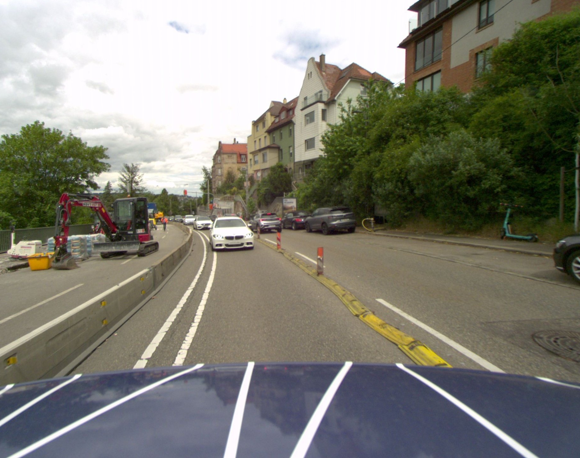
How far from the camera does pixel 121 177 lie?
238 feet

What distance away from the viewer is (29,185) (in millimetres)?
17799

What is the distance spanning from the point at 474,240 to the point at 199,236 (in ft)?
54.4

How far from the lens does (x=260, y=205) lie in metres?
46.6

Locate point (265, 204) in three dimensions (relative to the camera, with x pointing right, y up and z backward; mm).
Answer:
(-4028, 3698, -43112)

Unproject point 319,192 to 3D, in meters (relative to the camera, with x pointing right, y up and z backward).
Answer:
(2.19, 2.95, -23.58)

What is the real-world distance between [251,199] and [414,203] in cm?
3009

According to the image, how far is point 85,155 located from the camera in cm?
1970

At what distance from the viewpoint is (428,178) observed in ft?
42.7

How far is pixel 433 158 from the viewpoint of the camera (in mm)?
11942

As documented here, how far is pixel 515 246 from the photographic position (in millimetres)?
10080

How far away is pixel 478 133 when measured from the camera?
1220cm

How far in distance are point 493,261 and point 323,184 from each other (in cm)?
1622

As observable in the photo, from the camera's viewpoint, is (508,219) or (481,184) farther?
(481,184)

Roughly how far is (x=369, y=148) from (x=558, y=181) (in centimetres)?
899

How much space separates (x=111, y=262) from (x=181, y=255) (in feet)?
10.8

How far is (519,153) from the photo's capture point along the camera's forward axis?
10.8m

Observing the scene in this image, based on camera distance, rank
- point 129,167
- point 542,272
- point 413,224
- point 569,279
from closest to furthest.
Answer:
point 569,279 → point 542,272 → point 413,224 → point 129,167

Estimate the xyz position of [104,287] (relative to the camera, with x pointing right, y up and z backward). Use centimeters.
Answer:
(-468, -147, -675)

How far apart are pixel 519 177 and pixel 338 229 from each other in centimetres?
796

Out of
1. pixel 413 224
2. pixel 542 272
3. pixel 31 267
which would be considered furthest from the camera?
pixel 413 224

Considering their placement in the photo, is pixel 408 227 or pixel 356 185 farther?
pixel 356 185

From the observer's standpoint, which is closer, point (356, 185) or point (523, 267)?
point (523, 267)
